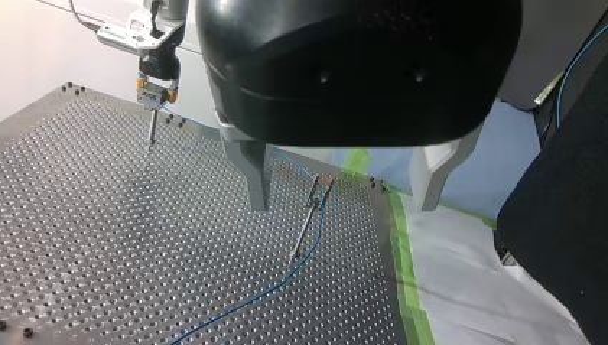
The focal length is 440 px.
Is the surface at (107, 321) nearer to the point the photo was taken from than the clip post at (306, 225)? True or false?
true
